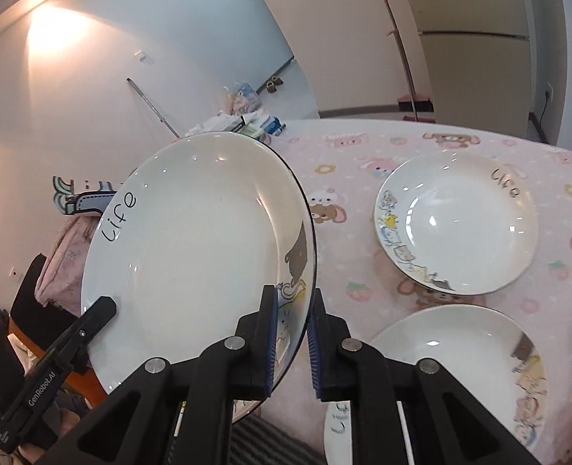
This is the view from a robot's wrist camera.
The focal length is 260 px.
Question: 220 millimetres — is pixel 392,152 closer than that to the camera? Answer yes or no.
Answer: no

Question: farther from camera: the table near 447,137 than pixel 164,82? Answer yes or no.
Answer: no

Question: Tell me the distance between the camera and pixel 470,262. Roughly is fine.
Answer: 220 millimetres

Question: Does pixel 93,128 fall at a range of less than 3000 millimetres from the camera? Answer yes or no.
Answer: yes

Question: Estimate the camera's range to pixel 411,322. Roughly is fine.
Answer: 193 millimetres

